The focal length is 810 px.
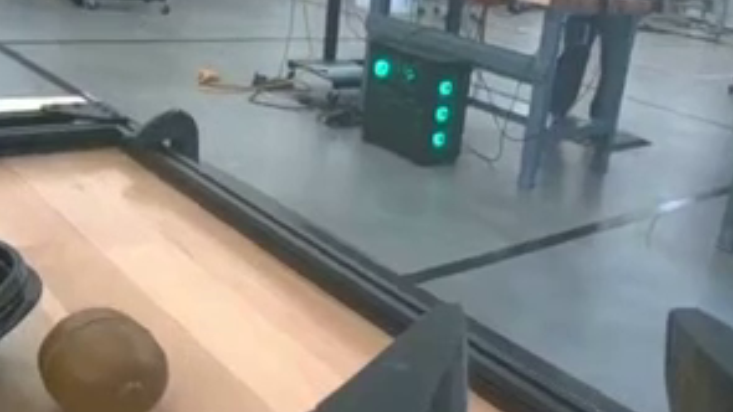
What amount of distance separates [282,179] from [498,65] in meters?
1.02

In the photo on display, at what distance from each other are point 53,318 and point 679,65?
192.00 inches

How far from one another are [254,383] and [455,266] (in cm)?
213.2

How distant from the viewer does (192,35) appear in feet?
16.17

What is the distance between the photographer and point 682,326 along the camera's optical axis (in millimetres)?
94

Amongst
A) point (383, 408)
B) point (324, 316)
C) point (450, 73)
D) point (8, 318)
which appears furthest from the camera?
point (450, 73)

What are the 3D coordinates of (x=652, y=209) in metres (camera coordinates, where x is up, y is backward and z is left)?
(-0.014, -3.257, -1.208)

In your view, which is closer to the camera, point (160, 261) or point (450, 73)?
point (160, 261)

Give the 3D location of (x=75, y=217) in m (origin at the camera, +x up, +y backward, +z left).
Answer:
(-0.009, -0.646, 0.218)

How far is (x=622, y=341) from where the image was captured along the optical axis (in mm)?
2199

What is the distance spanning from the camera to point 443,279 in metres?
2.45

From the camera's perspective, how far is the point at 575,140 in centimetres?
397.7

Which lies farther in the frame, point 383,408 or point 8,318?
point 8,318

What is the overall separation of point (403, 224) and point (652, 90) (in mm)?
2699

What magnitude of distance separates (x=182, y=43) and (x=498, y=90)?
1.93m

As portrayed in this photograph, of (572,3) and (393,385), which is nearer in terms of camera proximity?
(393,385)

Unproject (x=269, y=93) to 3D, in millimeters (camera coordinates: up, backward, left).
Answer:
(583, -4265, 480)

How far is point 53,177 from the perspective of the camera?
72.4 centimetres

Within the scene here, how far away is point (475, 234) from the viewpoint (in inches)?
111.20

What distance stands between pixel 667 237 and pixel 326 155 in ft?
4.77

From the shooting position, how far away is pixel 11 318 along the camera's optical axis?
409 mm

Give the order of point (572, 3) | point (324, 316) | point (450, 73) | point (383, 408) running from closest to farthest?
point (383, 408) → point (324, 316) → point (572, 3) → point (450, 73)

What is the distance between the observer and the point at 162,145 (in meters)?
0.78
